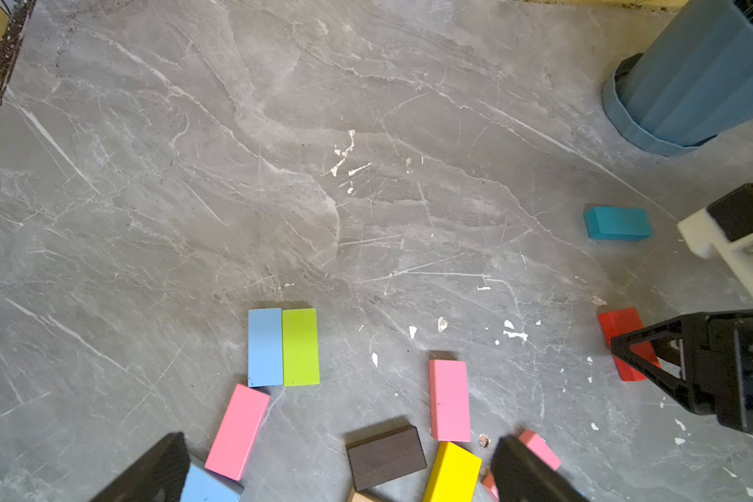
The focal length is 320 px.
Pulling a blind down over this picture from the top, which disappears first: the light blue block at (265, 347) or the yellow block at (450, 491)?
the light blue block
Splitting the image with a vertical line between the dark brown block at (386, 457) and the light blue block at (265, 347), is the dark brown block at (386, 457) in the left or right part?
right
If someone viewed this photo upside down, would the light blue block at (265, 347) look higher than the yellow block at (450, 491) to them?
no
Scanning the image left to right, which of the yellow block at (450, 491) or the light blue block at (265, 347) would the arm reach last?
the yellow block
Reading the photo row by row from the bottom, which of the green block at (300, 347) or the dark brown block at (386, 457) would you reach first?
the dark brown block
